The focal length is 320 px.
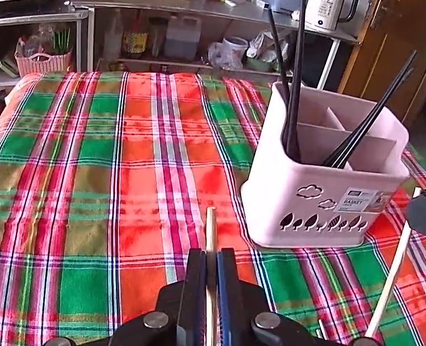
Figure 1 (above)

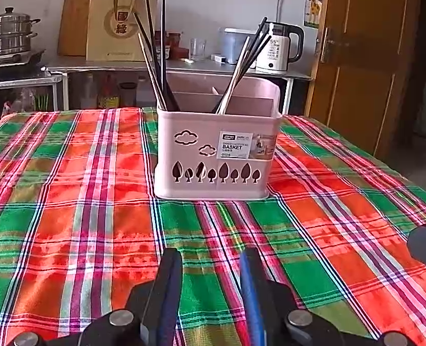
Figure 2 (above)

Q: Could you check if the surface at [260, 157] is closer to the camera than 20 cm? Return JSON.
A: {"estimate": false}
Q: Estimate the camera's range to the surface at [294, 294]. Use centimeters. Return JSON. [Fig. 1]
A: {"estimate_cm": 28.2}
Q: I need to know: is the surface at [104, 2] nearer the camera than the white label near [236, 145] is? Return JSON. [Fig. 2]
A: {"estimate": false}
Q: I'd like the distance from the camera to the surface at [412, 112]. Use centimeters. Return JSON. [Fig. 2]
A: {"estimate_cm": 302.1}
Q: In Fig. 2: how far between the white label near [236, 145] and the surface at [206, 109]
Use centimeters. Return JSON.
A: {"estimate_cm": 6.2}
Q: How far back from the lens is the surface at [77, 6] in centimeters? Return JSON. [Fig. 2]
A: {"estimate_cm": 135.4}
